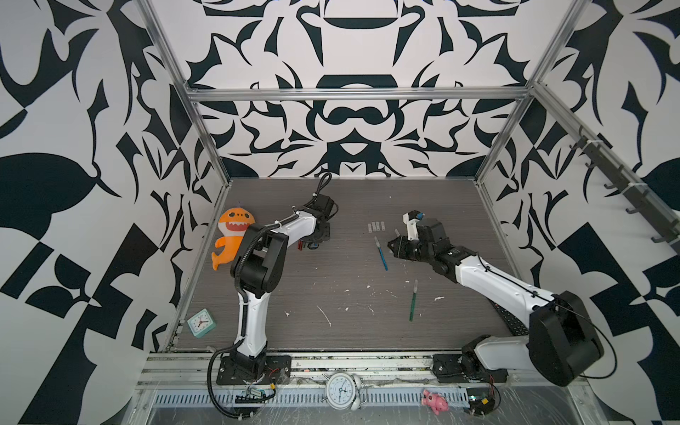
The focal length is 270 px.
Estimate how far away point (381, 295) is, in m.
0.895
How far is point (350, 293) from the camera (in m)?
0.897
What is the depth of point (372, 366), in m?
0.769
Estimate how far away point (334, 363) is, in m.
0.776
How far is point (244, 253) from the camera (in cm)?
56.2
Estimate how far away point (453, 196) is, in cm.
119.9
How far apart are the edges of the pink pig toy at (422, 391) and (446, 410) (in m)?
0.066
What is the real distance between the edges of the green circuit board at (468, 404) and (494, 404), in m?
0.065
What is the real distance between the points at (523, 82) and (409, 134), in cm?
41.0
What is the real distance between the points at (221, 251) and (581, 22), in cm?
130.7
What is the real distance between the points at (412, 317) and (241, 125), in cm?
94.1
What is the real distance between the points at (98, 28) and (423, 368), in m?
1.187
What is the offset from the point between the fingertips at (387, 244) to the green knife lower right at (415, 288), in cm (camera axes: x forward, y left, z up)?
2.6, -9.7, -15.0
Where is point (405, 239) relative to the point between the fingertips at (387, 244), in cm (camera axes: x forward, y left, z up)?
-9.7, -3.4, 3.0
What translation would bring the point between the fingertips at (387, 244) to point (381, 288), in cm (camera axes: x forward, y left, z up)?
3.9, 1.4, -15.2
